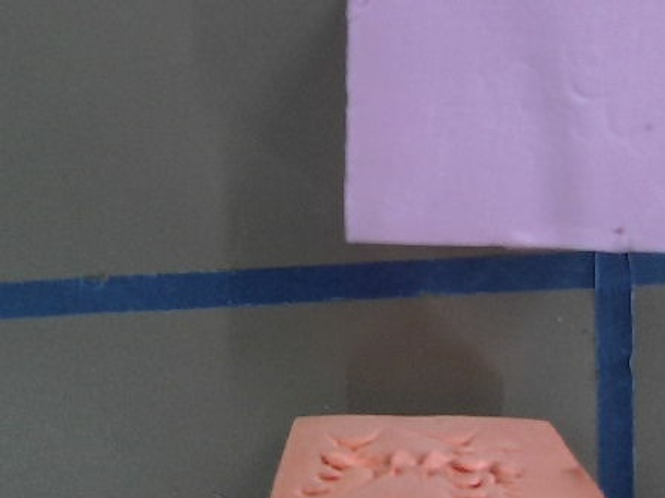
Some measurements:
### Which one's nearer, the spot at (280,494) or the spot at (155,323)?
The spot at (280,494)

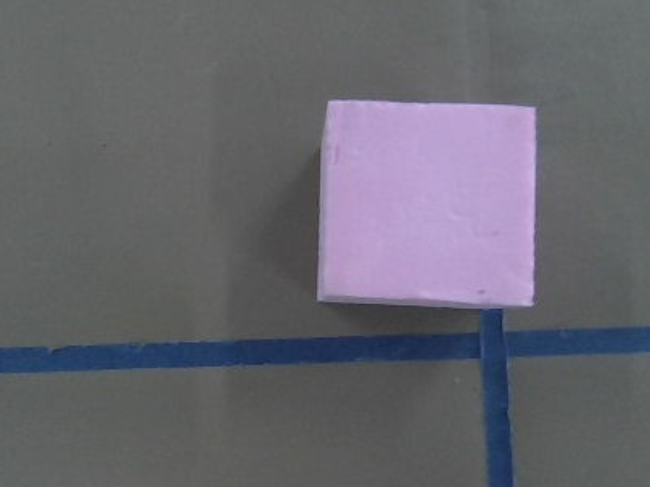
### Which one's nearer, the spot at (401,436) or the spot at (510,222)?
The spot at (510,222)

